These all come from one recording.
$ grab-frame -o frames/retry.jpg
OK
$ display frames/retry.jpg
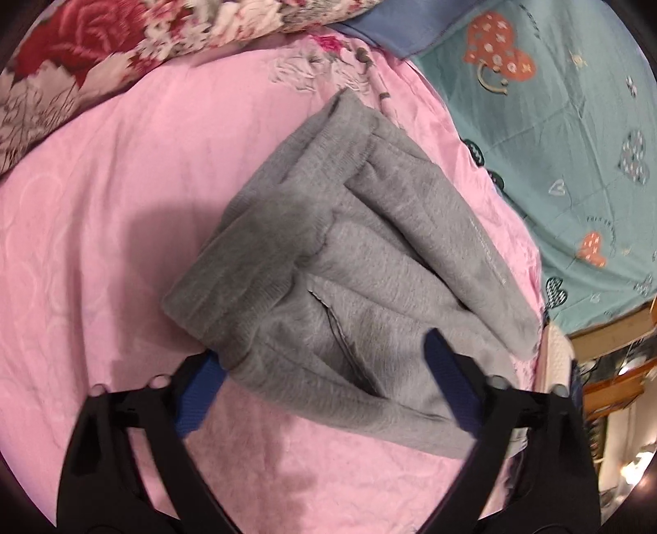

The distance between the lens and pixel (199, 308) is 93 mm.
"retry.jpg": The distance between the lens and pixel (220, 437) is 91 mm.
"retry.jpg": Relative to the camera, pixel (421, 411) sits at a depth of 150 mm.
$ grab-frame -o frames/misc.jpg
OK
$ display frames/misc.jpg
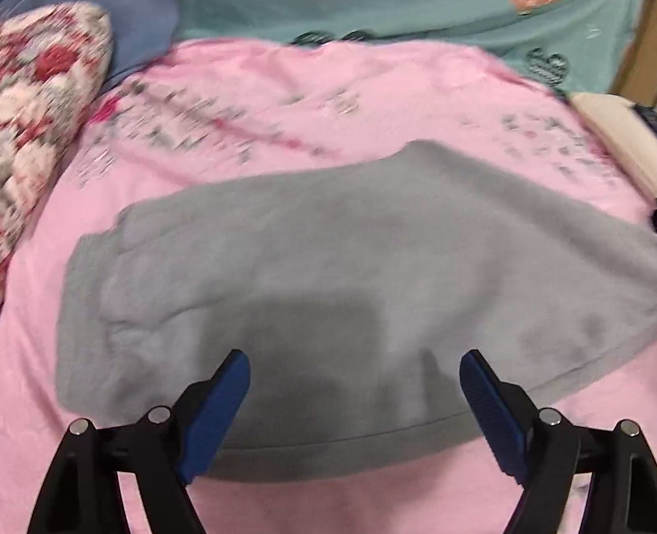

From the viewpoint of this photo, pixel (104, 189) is 231 mm away.
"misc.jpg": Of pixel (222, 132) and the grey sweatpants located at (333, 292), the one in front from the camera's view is the grey sweatpants located at (333, 292).
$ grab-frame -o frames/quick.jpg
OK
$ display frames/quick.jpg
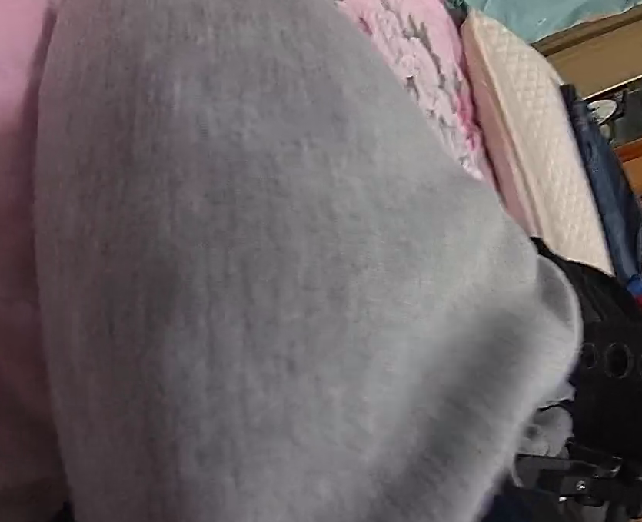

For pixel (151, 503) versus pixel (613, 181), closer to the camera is pixel (151, 503).
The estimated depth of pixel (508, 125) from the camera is 596 mm.
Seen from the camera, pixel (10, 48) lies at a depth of 111 mm.
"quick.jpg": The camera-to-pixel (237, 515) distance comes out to 62 mm.
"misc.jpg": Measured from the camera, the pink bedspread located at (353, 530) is 109 mm away.
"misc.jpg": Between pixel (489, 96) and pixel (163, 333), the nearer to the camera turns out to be pixel (163, 333).
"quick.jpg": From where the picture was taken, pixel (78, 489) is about 70 mm away.
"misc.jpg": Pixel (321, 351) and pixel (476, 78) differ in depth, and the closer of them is pixel (321, 351).
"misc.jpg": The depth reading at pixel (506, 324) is 162 mm.
